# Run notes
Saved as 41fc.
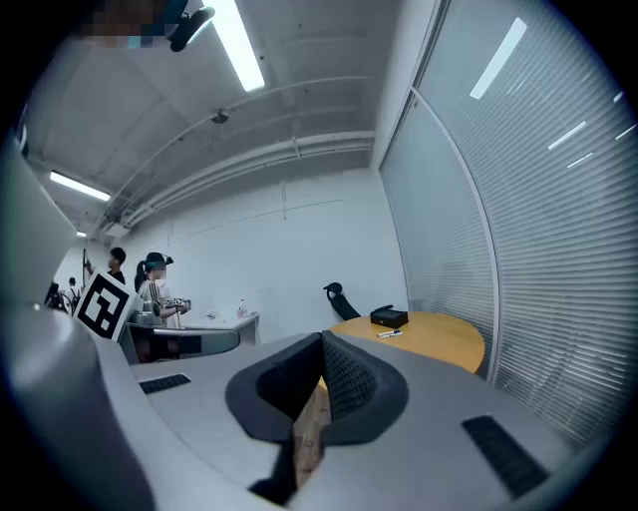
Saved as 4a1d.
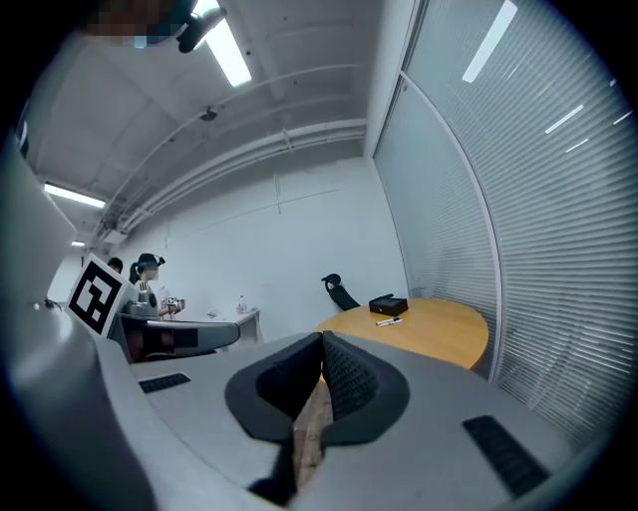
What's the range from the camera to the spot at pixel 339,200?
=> 2.12 m
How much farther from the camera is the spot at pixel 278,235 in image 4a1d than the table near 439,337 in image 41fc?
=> 1.48 m
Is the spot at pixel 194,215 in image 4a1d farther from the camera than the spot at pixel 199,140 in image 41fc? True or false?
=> True
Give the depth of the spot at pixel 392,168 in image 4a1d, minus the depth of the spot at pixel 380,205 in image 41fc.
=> -0.64 m
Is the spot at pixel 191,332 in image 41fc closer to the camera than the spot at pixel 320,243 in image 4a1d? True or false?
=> True
